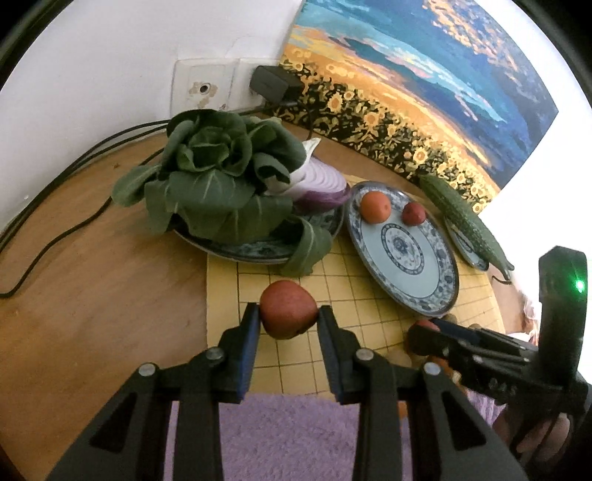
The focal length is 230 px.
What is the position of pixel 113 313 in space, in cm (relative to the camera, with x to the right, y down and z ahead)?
(-11.8, 4.2, 11.7)

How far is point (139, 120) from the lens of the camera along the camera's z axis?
185 mm

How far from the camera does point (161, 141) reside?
0.719 feet

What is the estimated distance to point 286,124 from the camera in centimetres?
32.5

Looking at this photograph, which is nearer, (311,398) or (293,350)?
(311,398)

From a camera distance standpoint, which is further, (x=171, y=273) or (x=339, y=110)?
(x=339, y=110)

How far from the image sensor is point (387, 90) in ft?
0.820

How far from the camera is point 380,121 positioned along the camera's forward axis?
295 millimetres

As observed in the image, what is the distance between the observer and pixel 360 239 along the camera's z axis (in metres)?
0.209

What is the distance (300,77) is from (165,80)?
0.196 metres

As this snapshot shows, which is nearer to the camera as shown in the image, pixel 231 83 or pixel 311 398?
pixel 311 398

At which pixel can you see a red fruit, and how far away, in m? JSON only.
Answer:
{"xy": [289, 309], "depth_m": 0.107}

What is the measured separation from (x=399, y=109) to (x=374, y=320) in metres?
0.313

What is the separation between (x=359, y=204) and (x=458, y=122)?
262 millimetres

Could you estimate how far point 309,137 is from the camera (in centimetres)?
32.0

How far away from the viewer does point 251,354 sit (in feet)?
0.298

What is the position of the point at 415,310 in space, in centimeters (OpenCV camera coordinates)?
(11.5, 5.1, 17.3)

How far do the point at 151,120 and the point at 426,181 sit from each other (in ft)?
1.262
